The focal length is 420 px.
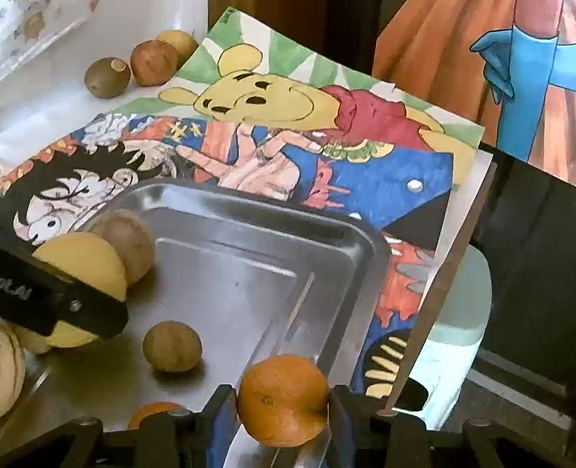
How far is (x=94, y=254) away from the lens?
0.184 metres

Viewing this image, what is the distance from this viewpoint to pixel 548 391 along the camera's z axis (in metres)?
0.824

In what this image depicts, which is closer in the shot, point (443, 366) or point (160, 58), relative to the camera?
point (160, 58)

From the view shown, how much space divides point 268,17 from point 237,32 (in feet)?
0.192

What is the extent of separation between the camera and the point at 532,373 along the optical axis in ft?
2.759

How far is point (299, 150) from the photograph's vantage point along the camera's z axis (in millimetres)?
323

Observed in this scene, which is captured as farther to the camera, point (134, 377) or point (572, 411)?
point (572, 411)

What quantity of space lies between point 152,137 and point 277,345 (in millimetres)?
249

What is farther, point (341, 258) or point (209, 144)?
point (209, 144)

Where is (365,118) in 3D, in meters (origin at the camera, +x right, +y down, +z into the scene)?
(0.084, -0.128, 0.449)

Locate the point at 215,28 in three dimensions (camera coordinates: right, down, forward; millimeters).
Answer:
(-94, -278, 518)

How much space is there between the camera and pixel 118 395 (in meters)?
0.188

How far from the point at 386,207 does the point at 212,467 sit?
221mm

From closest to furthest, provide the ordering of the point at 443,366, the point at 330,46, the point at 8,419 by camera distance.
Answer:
1. the point at 8,419
2. the point at 443,366
3. the point at 330,46

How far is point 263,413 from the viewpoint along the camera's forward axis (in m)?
0.126

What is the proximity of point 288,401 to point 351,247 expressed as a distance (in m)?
0.150

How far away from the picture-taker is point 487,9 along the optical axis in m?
0.528

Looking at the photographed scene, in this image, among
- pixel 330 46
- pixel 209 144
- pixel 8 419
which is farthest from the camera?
pixel 330 46

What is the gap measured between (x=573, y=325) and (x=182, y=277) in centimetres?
82.1

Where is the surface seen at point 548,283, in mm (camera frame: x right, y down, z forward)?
(510, 79, 716)

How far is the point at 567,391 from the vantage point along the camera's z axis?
0.805 metres

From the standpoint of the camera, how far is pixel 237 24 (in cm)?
51.9

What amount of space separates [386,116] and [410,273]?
0.261 m
